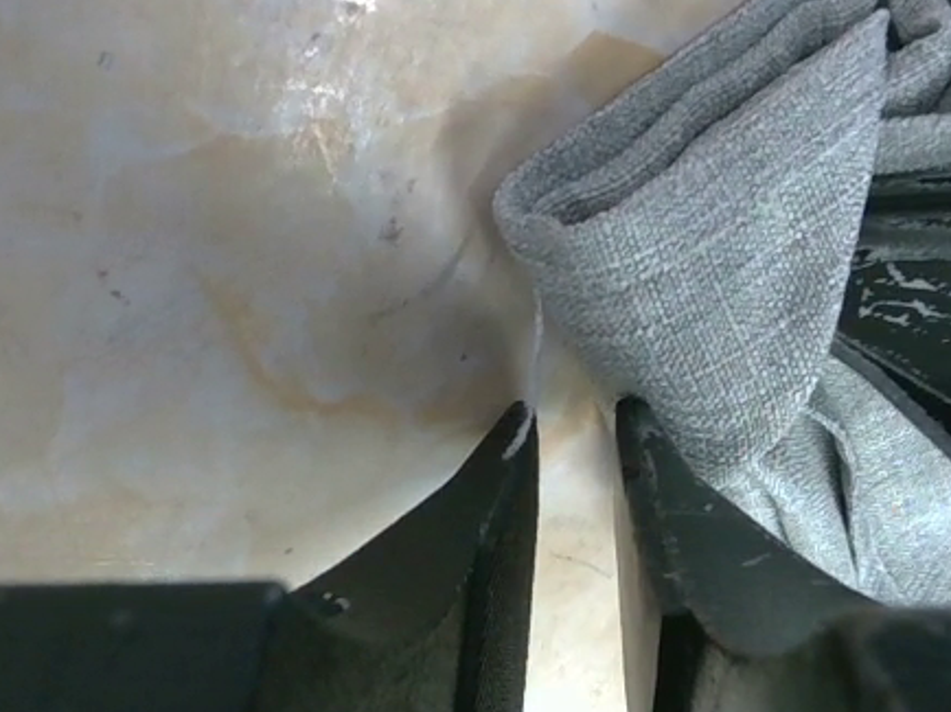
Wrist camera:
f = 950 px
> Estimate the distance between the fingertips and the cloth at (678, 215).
It measures 44mm.
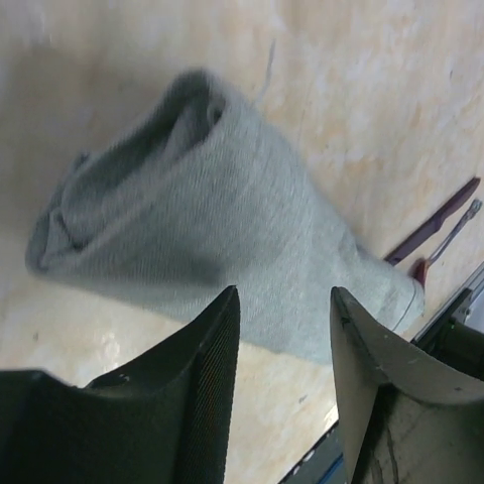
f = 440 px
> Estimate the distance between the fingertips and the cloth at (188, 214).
It measures 47mm.
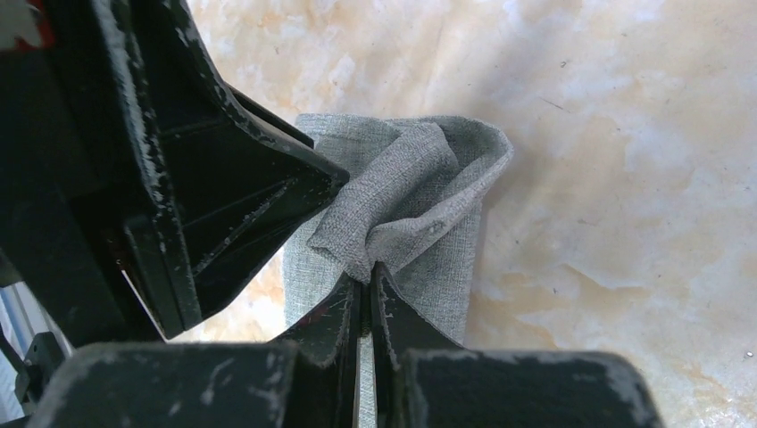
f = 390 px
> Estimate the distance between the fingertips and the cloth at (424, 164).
It measures 46mm.
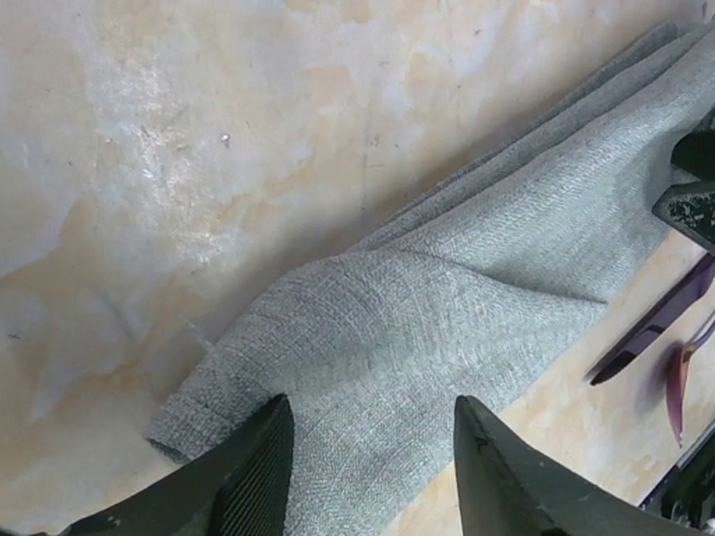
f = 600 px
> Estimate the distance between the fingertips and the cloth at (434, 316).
It measures 29mm.
